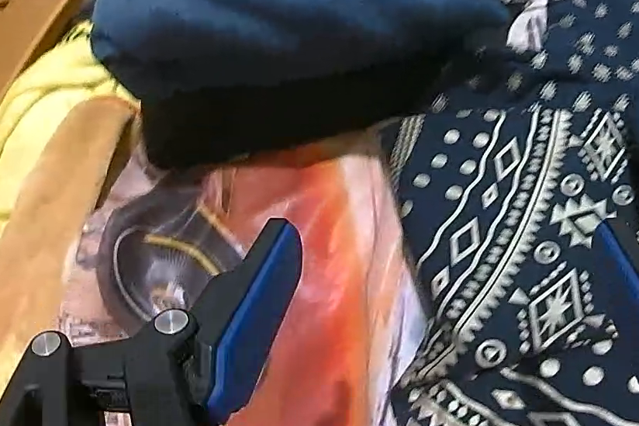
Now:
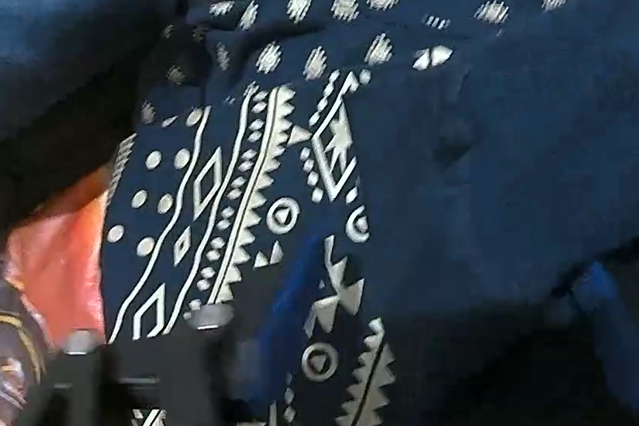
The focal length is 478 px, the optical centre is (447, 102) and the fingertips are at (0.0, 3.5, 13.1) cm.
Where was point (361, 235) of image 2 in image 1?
[625, 201]
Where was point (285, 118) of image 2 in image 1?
[565, 129]
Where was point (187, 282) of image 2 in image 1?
[497, 218]
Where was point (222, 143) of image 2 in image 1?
[517, 135]
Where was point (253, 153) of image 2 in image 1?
[543, 146]
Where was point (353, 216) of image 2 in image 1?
[617, 190]
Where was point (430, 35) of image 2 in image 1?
out of view
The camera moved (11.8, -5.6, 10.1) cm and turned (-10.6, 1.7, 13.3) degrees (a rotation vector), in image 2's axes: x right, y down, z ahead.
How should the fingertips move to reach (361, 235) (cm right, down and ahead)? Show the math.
Same point in image 1: (625, 201)
Lens distortion: too large to triangulate
Depth: about 14.5 cm
Right of the camera: about -2.7 cm
Down from the camera: about 4.2 cm
From the fingertips = (right, down, depth) - fingertips = (-2.7, 4.2, 14.5) - (0.0, 3.5, 13.1) = (-2.7, 0.7, 1.4) cm
Between the fingers? maybe
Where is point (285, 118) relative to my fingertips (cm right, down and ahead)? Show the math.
Same point in image 1: (565, 129)
Lens distortion: small
Corrected for the turn = (565, 129) rotated by (10.6, -1.7, -13.3) degrees = (544, 15)
Shift in x = 544 - 285 = 259 px
Pixels from centre = 544 - 447 = 97 px
Depth = (focal length * move right - pixels from centre * move ahead) / shift = (478 * 11.8 - 97 * 10.1) / 259 = (5640.4 - 979.7) / 259 = 4660.7 / 259 = 18.0 cm
Right of the camera: about -6.4 cm
Down from the camera: about 0.6 cm
From the fingertips = (right, down, depth) - fingertips = (-6.4, 0.6, 18.0) - (0.0, 3.5, 13.1) = (-6.4, -2.9, 4.9) cm
Between the fingers? no
